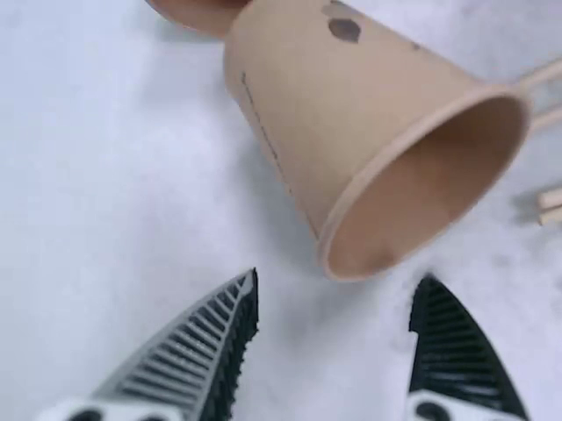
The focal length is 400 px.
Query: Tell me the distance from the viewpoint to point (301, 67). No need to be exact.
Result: 115 millimetres
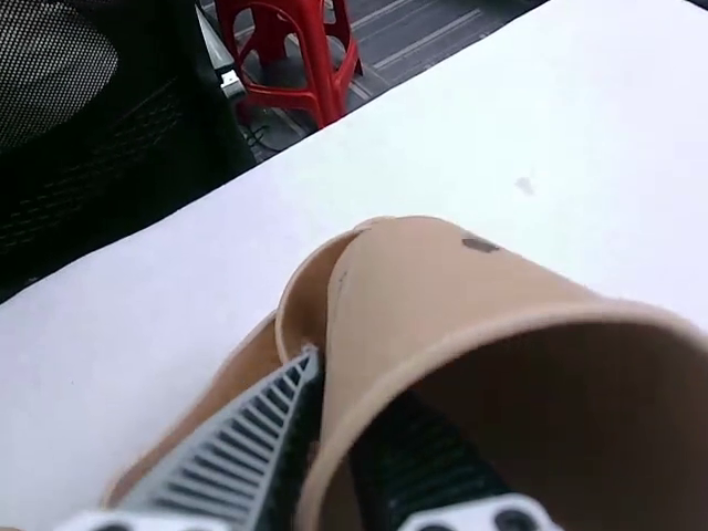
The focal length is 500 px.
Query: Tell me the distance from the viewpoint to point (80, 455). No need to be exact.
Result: 302 millimetres
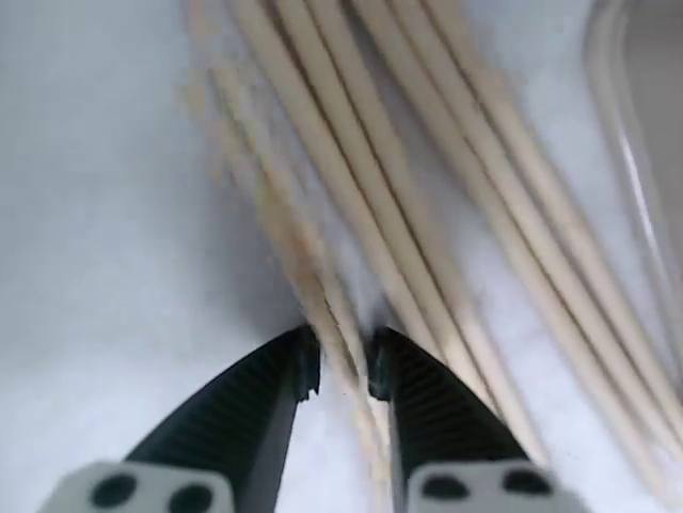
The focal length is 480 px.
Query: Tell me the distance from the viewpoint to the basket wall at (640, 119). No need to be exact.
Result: 132 millimetres
